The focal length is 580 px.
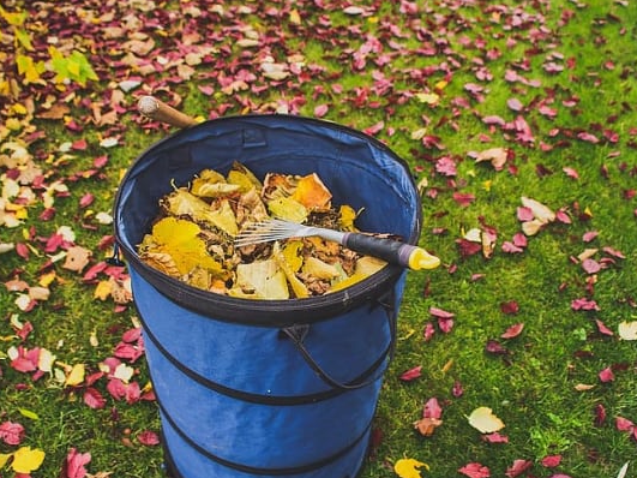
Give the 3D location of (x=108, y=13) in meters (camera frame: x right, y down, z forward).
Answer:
(-1.73, -1.85, 4.75)

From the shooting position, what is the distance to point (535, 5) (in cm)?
537

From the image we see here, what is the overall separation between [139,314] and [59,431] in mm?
1074

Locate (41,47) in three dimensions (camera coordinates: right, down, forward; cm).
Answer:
(-209, -144, 432)

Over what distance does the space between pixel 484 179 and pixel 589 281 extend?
921 mm

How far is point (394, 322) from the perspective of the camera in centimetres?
155

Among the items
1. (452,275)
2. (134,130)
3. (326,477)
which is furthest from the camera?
(134,130)

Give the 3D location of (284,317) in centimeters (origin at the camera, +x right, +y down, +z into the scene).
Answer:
(-8, 19, 136)

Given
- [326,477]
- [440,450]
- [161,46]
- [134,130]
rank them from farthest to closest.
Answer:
[161,46], [134,130], [440,450], [326,477]

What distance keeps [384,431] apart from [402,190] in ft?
4.05

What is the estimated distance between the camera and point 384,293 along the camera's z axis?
1.50 metres

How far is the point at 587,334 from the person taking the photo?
9.66ft

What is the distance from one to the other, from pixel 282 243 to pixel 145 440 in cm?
117

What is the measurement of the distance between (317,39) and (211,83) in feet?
3.42

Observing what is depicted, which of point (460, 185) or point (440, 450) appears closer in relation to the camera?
point (440, 450)

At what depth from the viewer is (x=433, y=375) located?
9.03 ft

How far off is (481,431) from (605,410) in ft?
1.99

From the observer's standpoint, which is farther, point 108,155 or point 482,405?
point 108,155

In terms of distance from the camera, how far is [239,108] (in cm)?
408

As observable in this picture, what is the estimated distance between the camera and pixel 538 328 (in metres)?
2.96

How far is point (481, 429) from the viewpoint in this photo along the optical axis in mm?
2557

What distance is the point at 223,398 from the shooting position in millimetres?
1641

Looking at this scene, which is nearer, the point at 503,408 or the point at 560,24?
the point at 503,408
